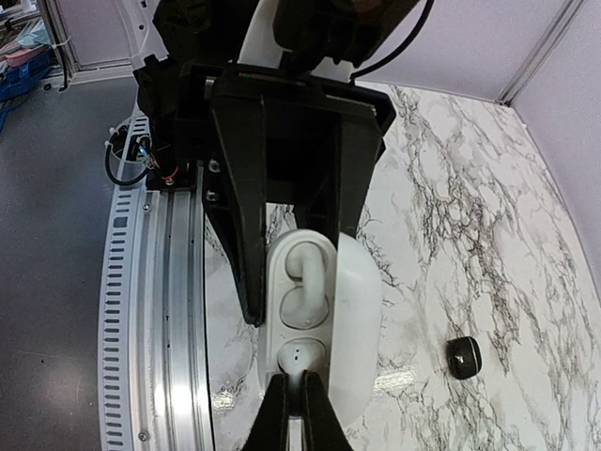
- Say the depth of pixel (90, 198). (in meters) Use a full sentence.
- In this image, the depth of pixel (90, 198) is roughly 0.382 meters.
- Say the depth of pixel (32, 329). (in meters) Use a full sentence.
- In this image, the depth of pixel (32, 329) is roughly 0.292 meters.
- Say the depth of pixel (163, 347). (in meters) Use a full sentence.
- In this image, the depth of pixel (163, 347) is roughly 0.316 meters.
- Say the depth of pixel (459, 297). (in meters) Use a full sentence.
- In this image, the depth of pixel (459, 297) is roughly 0.392 meters.
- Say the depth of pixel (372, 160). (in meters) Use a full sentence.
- In this image, the depth of pixel (372, 160) is roughly 0.125 meters.
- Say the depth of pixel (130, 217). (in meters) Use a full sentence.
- In this image, the depth of pixel (130, 217) is roughly 0.379 meters.
